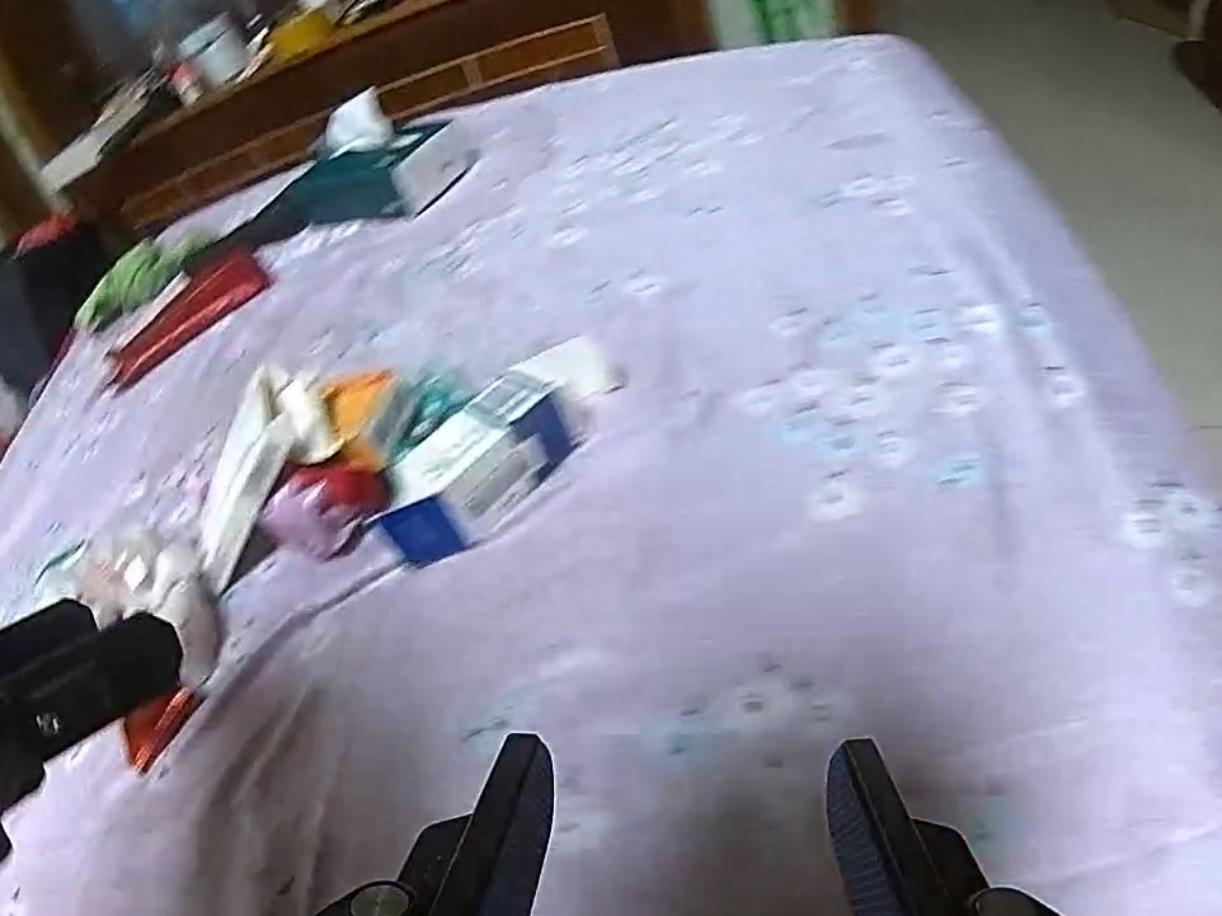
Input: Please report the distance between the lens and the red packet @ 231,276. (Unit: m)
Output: about 0.560 m
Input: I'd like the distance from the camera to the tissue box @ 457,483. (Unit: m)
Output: about 0.308 m
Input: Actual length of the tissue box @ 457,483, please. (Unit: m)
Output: about 0.069 m
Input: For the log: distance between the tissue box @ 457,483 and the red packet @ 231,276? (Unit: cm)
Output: about 44.4 cm
